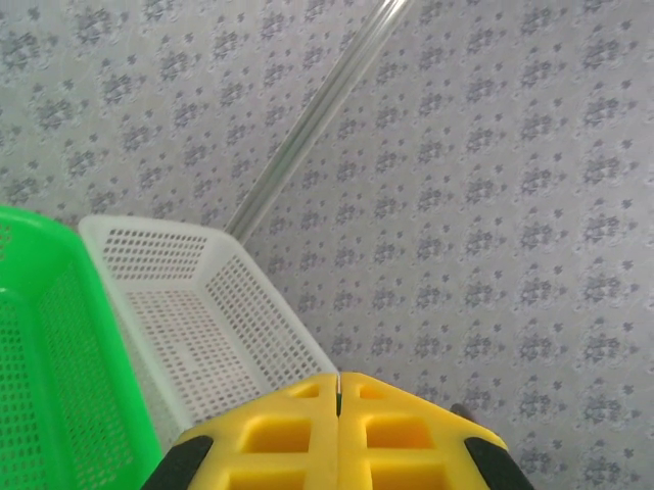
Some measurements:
Between point [37, 343] and point [394, 134], what's closest to the camera?
A. point [37, 343]
B. point [394, 134]
A. point [37, 343]
Point [69, 58]: less than 100 centimetres from camera?
A. Yes
B. No
A. Yes
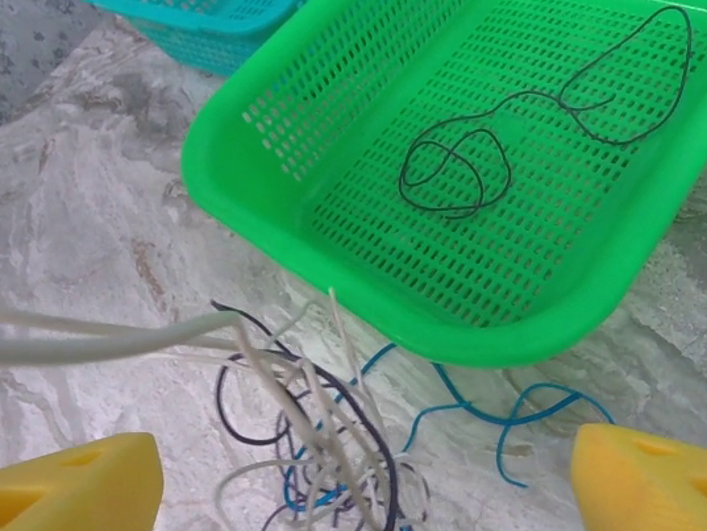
Between point [670, 182] and point [689, 261], what's closest to the camera?
A. point [689, 261]
B. point [670, 182]
B. point [670, 182]
Point [50, 74]: less than 50 centimetres from camera?
A. No
B. Yes
A. No
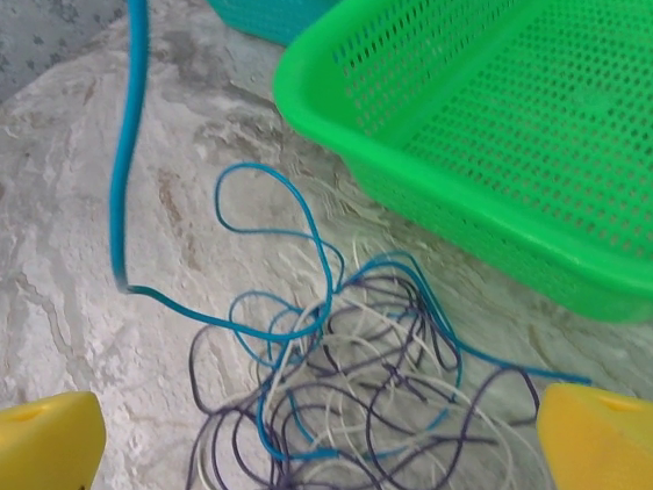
Between point [112, 112] and point [102, 366], what's closest to the camera?
A. point [102, 366]
B. point [112, 112]
A. point [102, 366]
Point [220, 329]: less than 20 centimetres from camera?
A. Yes
B. No
B. No
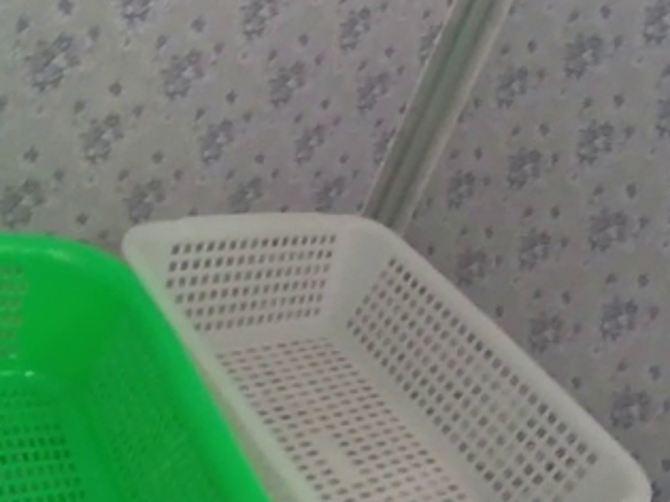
Between point [530, 454] and point [524, 137], what's closest to the camera?
A. point [530, 454]
B. point [524, 137]
A. point [530, 454]
Point [269, 322]: less than 110 centimetres from camera?
A. No
B. Yes
B. Yes
